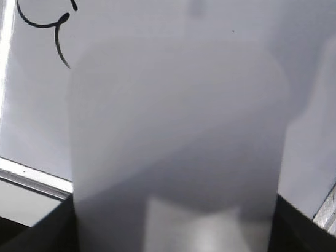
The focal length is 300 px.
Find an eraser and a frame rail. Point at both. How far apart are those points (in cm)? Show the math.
Eraser: at (177, 153), depth ~ 8.9 cm
Frame rail: at (20, 172), depth ~ 24.1 cm
Offset across the image ~ 12.6 cm
Depth offset = 24.1 - 8.9 = 15.2 cm
Straight-line distance = sqrt(offset across the image**2 + depth offset**2) = sqrt(12.6**2 + 15.2**2) = 19.7 cm
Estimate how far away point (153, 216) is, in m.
0.10
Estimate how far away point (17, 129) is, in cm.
23.0
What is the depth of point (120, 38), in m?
0.20
